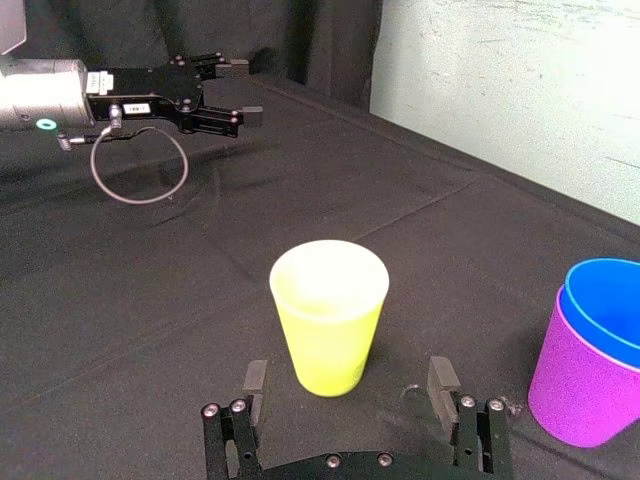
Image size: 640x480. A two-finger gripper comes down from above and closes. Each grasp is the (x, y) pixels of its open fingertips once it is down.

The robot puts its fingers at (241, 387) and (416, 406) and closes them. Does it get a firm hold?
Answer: No

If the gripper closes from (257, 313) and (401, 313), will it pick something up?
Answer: Yes

